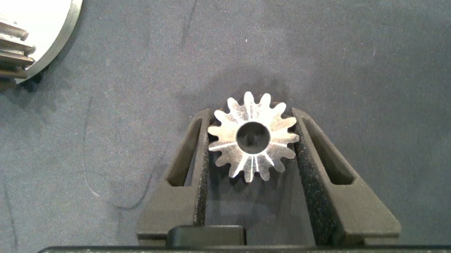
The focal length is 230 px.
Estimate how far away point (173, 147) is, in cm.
13.1
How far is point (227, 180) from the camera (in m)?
0.131
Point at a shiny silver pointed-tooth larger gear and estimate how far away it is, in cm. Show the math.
Pixel: (254, 136)
Endpoints: (251, 94), (254, 173)
Apparent span = sqrt((254 - 251)^2 + (173 - 94)^2) = 79 px
Actual span: about 3.7 cm
Distance = focal length * actual span / apparent span = 230 * 3.7 / 79 = 10.8 cm
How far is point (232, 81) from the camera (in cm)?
12.5
